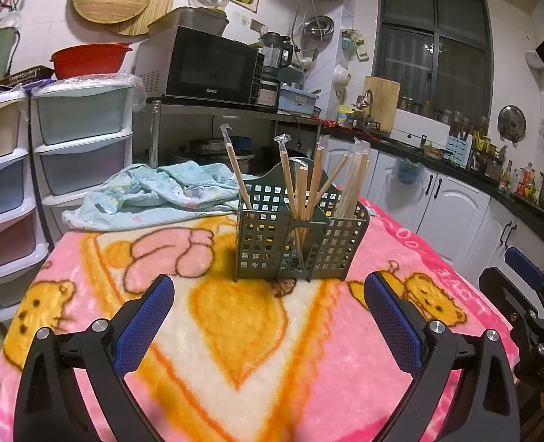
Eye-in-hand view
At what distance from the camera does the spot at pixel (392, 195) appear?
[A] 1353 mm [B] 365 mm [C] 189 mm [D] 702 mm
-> [A] 1353 mm
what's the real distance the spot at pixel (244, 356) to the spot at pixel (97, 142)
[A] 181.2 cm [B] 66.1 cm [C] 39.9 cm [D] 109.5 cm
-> [B] 66.1 cm
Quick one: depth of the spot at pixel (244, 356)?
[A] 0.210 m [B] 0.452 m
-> [A] 0.210 m
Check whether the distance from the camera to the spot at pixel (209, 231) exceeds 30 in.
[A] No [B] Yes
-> [A] No
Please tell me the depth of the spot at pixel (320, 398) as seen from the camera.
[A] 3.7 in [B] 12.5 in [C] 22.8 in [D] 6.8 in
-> [D] 6.8 in
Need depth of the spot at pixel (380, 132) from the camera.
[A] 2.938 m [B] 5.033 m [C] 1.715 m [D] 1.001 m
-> [C] 1.715 m
